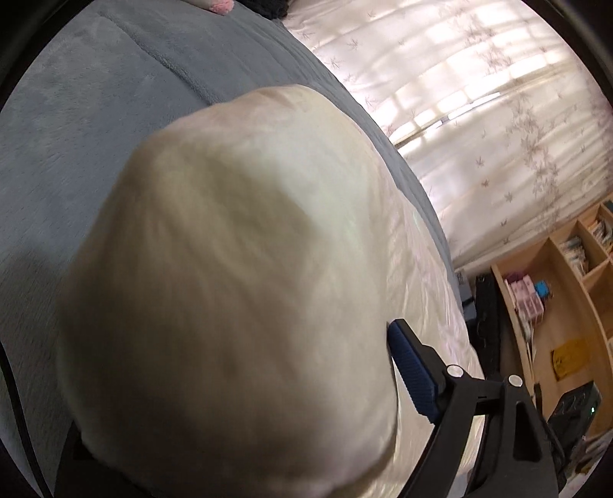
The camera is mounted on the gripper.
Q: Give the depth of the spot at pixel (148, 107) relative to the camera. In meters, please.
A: Approx. 0.117 metres.
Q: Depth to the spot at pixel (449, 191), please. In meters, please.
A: Approx. 1.035 metres.
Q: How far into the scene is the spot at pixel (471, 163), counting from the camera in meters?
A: Approx. 0.904 metres.
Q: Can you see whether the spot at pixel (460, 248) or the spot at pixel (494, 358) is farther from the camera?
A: The spot at pixel (460, 248).
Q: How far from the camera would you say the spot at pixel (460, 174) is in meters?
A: Approx. 0.961 metres.
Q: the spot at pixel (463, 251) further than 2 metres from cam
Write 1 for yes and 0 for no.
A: 0
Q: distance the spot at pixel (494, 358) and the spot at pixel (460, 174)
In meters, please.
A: Approx. 0.889 metres.
